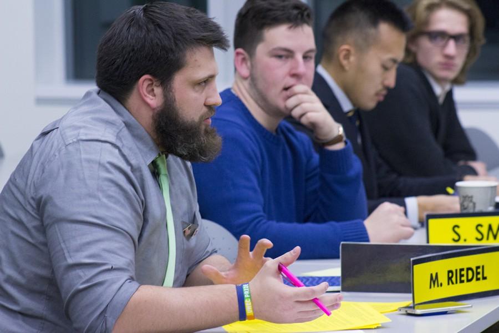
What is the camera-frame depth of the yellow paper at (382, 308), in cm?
395.4
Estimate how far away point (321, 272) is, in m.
4.178
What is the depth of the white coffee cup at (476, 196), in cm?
457.1
